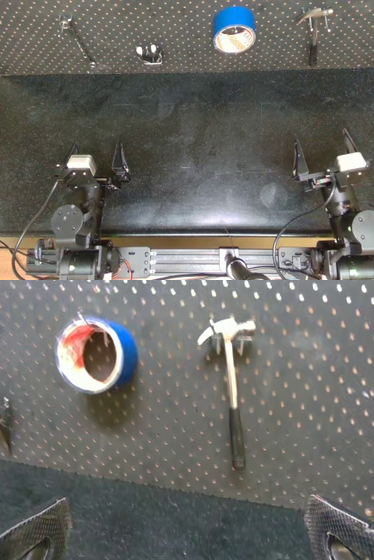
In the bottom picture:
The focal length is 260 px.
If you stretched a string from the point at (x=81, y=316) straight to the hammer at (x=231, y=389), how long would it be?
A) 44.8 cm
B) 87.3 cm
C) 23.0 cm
C
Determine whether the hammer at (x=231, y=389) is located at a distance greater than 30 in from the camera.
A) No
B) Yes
A
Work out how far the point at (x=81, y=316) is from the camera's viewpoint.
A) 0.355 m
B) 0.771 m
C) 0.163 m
A
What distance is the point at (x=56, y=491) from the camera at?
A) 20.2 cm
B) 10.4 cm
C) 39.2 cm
C
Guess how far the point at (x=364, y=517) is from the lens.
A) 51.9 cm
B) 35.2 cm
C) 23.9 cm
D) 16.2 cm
B
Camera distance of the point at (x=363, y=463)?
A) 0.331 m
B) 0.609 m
A
